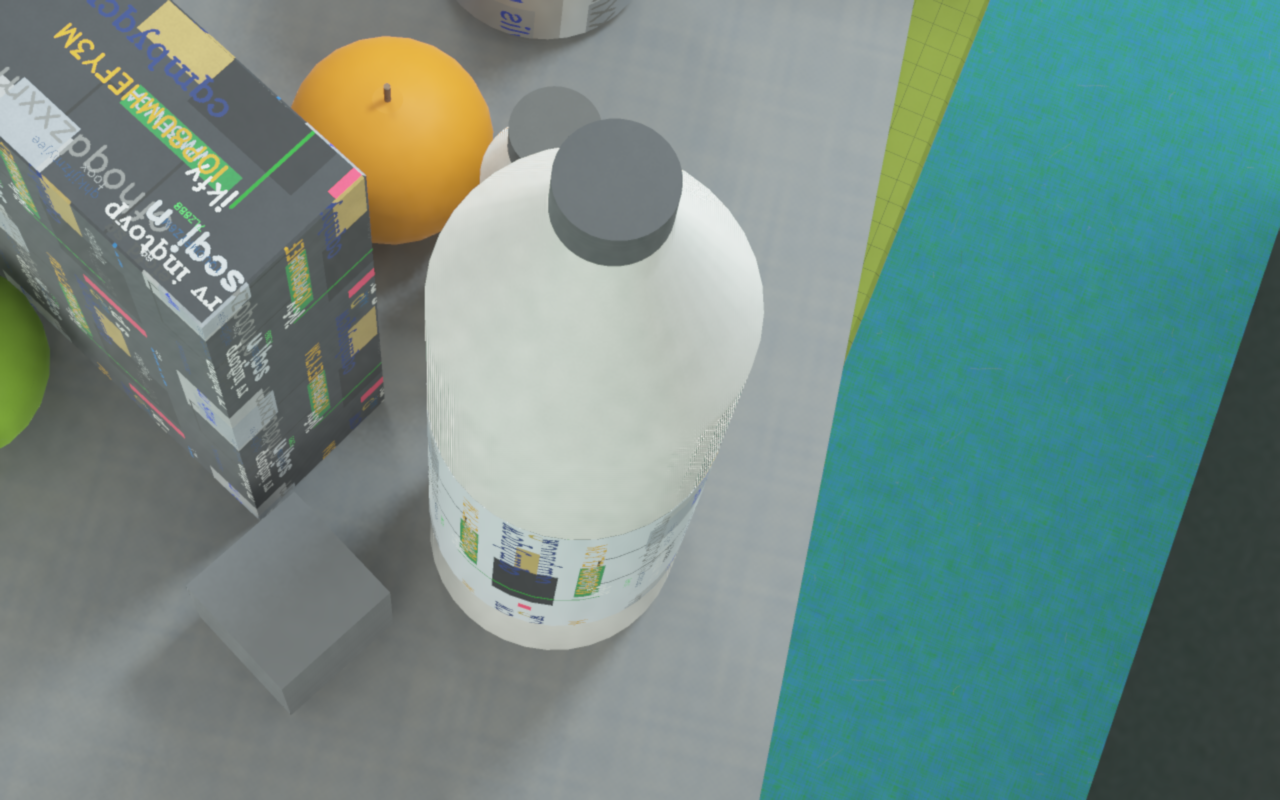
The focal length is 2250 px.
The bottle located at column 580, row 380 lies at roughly 55.0 cm from the camera.
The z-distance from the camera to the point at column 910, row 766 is 158.9 cm.
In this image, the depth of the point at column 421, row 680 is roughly 78.3 cm.
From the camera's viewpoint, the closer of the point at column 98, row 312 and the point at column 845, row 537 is the point at column 98, row 312.
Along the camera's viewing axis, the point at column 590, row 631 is 76.9 cm out.
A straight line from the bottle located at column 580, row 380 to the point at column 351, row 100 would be 26.0 cm long.
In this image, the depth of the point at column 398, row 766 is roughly 77.3 cm.
